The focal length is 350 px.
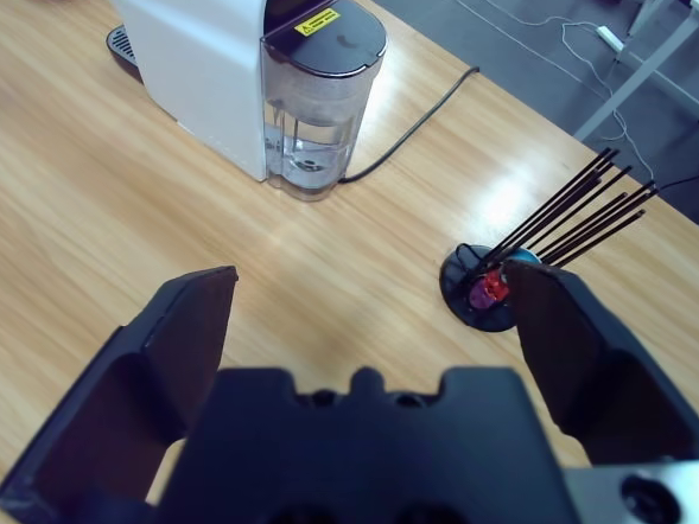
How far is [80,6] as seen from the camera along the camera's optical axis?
1.617 ft

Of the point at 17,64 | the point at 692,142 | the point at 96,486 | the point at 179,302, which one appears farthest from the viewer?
the point at 692,142

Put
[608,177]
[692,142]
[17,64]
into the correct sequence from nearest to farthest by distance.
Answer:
[17,64], [608,177], [692,142]

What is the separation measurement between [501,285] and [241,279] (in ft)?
0.852

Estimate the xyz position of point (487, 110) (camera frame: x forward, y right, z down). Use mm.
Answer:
(564, 218, -239)

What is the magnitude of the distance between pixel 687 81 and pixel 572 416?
335.3 centimetres

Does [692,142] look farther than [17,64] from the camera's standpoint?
Yes

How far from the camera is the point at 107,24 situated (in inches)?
19.20

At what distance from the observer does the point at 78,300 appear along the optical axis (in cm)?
32.7

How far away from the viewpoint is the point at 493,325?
0.384 meters

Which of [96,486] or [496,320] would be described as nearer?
[96,486]

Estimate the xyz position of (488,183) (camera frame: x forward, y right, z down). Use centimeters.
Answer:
(49.5, 19.5, -11.1)

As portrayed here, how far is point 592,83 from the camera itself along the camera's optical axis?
2.089 m

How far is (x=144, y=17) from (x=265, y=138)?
0.143 m

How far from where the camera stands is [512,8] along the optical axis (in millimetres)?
2274

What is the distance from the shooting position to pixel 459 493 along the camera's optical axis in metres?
0.043

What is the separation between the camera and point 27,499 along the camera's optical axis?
0.050m

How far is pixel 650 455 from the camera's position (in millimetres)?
62

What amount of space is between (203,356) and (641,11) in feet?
12.112

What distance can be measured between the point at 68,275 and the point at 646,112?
2.871 metres

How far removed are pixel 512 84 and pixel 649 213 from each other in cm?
167.9

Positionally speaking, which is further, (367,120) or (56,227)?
(367,120)

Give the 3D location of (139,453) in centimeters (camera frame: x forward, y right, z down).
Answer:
(7.7, -4.7, 4.3)
